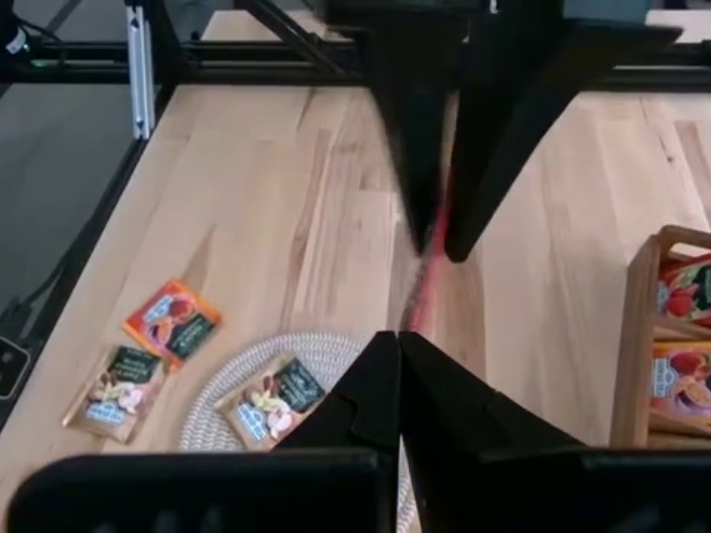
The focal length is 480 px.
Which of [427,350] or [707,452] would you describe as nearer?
[707,452]

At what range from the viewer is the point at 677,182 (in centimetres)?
49.9

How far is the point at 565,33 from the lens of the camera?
4.15 inches

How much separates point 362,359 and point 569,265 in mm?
417

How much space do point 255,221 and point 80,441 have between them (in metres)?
0.26

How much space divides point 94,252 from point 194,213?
0.11 m

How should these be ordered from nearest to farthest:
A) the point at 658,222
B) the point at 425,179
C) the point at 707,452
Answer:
the point at 707,452
the point at 425,179
the point at 658,222

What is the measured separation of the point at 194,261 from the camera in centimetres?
48.7

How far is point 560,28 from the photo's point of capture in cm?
10.6

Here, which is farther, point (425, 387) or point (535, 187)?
point (535, 187)

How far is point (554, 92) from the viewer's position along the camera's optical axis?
11.8 cm

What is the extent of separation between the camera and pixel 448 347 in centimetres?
41.7

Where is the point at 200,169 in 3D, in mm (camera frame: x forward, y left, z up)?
(560, 181, 113)

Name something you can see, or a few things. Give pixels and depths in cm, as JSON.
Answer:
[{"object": "tray", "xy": [639, 344], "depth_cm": 36.5}]

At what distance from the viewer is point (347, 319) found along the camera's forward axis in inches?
17.24

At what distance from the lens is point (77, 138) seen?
1.89 meters

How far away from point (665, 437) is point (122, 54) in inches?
30.45

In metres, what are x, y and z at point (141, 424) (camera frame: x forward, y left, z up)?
(0.397, 0.178, -0.131)
